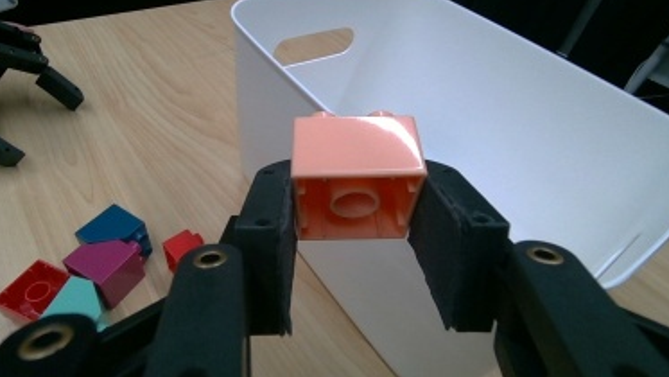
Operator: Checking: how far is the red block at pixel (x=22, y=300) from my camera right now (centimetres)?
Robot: 23.4 centimetres
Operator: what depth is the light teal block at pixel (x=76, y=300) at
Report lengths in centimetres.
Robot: 21.7 centimetres
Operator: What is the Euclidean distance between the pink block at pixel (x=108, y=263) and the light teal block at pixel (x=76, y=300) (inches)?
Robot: 1.0 inches
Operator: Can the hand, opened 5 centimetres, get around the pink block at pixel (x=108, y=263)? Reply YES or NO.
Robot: YES
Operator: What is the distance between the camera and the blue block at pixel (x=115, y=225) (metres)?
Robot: 0.256 metres
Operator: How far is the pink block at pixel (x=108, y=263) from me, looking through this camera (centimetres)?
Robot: 23.6 centimetres
